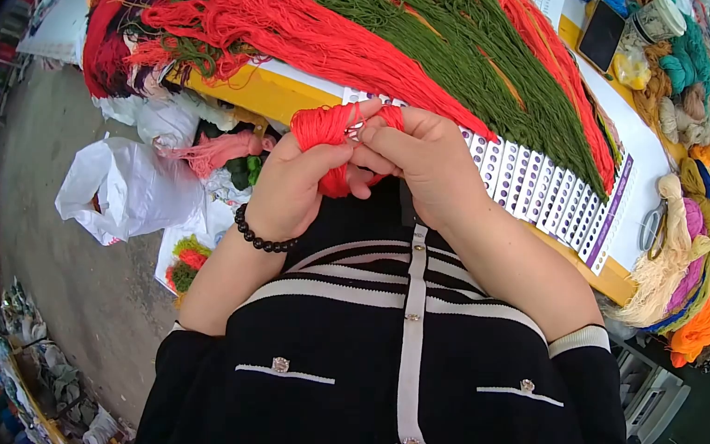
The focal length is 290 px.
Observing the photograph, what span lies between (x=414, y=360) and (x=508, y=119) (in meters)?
0.332

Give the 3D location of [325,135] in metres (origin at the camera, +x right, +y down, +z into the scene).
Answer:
(-0.025, -0.070, 0.228)

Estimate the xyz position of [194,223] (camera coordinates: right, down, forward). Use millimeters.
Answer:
(-662, -2, 1056)

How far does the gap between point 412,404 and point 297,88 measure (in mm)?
402

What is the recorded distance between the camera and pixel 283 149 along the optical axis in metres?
0.230

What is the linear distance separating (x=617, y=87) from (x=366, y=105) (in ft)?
1.736

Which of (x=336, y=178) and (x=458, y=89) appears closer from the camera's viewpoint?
(x=336, y=178)

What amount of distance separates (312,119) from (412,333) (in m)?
0.187

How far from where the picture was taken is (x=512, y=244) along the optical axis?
216mm

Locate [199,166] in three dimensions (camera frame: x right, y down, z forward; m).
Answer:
(-0.561, -0.204, 0.917)

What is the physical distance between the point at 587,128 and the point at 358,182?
1.206ft

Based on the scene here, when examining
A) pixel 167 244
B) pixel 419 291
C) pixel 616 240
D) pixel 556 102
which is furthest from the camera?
pixel 167 244

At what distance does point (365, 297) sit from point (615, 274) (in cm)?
48.6

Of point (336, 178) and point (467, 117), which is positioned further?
point (467, 117)

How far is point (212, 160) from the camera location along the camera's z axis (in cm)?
92.2

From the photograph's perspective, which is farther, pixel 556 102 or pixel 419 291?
pixel 556 102

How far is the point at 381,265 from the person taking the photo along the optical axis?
0.287 m

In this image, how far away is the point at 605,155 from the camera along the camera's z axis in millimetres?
321

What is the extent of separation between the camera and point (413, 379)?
0.600 ft

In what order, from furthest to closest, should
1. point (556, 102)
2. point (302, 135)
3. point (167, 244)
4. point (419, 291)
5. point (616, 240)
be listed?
point (167, 244)
point (616, 240)
point (556, 102)
point (419, 291)
point (302, 135)

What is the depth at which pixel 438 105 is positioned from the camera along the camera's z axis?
341 mm

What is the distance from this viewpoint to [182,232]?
1.057 metres

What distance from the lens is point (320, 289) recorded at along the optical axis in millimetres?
240
